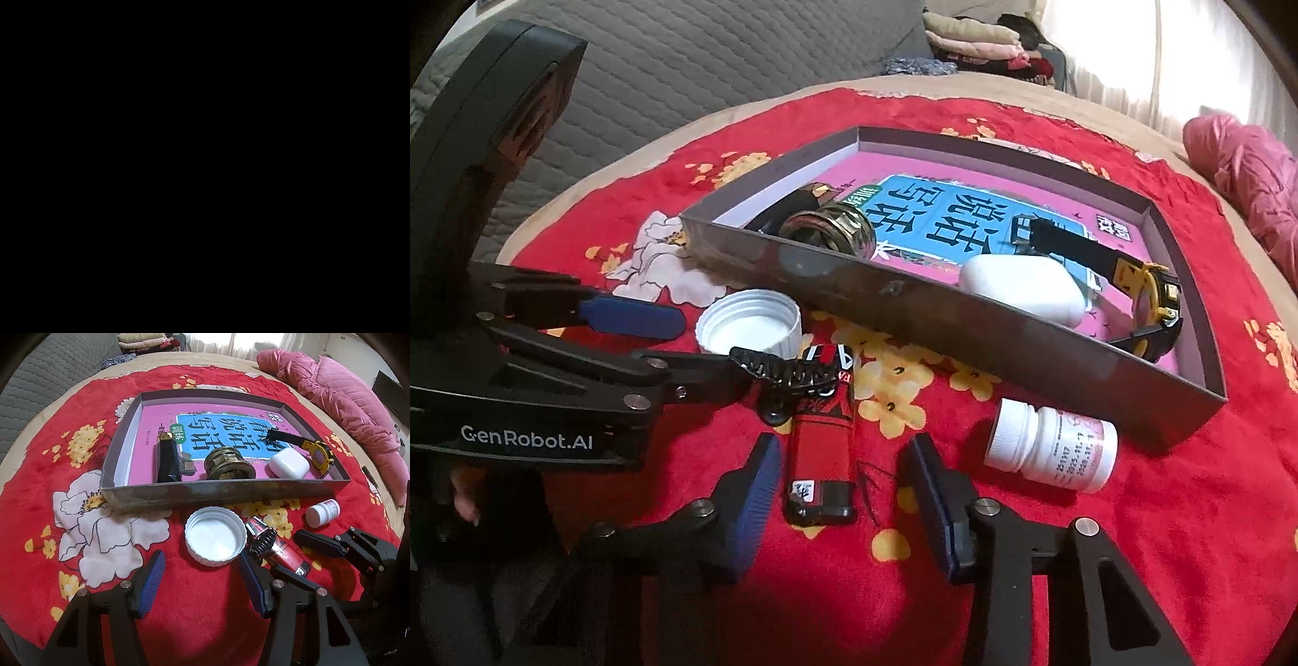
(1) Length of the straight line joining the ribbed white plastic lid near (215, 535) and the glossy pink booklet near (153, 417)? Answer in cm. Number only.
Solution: 20.5
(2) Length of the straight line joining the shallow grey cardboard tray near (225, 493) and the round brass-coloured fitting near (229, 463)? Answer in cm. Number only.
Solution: 2.6
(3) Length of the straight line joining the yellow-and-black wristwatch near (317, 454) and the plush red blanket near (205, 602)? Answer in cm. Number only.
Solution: 23.4
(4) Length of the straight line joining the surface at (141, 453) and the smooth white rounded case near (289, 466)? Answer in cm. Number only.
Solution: 16.7
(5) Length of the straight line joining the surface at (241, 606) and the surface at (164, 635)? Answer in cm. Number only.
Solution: 6.2
